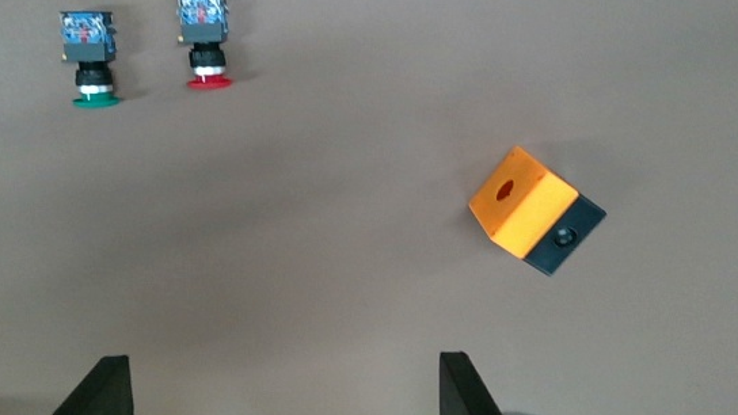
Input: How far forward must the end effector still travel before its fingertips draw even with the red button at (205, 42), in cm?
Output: 28.2 centimeters.
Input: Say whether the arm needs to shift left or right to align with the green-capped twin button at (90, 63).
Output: Left.
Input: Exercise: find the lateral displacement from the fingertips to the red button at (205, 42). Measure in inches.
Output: 3.2 inches left.
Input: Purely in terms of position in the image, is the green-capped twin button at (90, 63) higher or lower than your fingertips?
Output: Higher.
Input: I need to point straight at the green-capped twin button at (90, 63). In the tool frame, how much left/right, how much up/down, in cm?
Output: 17.7 centimeters left; 11.8 centimeters up.
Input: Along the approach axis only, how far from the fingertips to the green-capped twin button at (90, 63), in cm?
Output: 28.6 centimeters.
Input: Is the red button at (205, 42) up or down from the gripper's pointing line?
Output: Up.
